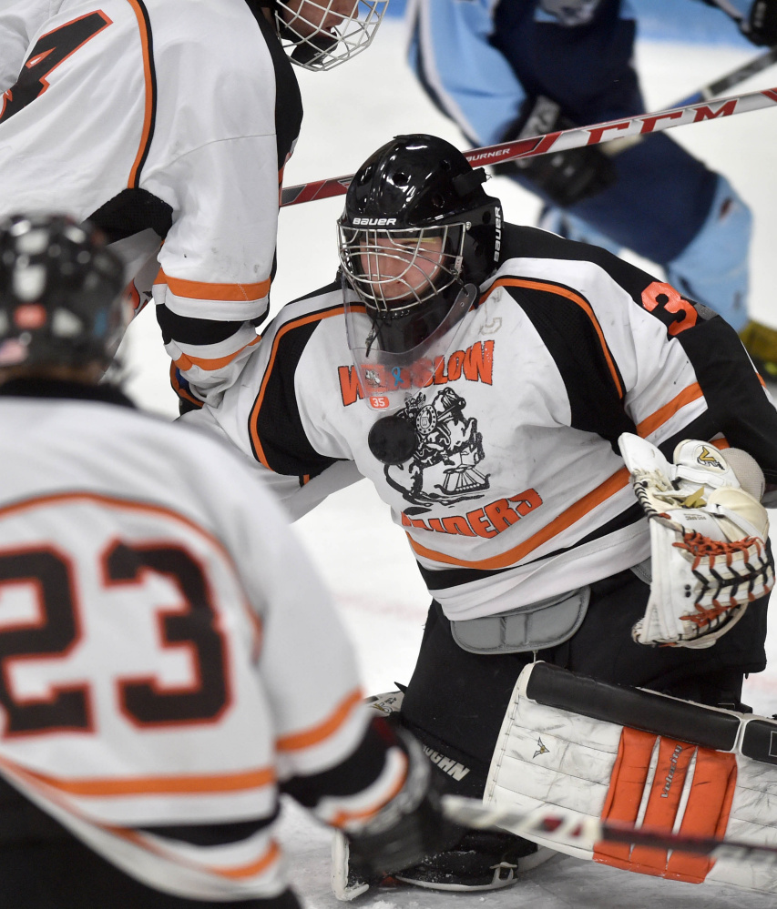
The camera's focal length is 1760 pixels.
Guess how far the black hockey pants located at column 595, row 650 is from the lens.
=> That's 104.8 inches.
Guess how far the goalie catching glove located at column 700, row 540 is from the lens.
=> That's 93.6 inches.
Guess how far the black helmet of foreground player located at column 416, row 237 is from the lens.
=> That's 100.9 inches.
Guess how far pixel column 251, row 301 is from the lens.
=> That's 104.7 inches.
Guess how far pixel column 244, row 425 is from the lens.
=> That's 109.1 inches.
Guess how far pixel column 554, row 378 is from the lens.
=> That's 100.0 inches.
